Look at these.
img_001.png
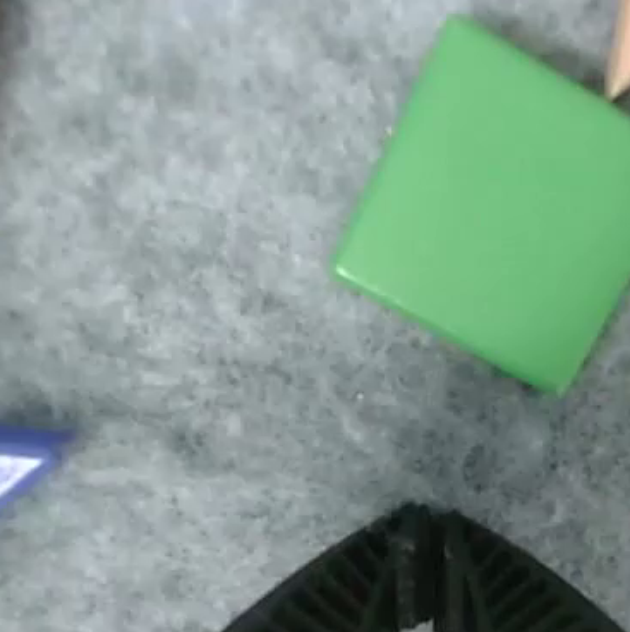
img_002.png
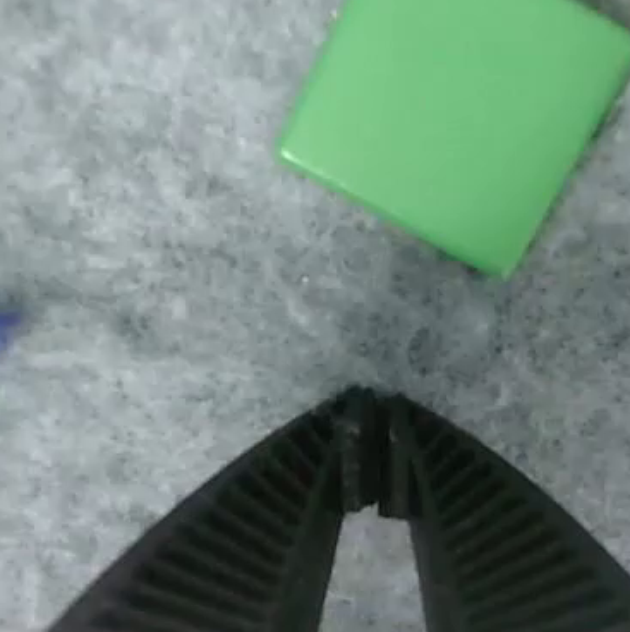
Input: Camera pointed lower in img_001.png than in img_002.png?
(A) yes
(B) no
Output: B
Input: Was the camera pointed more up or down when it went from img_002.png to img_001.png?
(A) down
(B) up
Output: B
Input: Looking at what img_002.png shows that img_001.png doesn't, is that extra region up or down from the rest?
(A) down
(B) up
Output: A
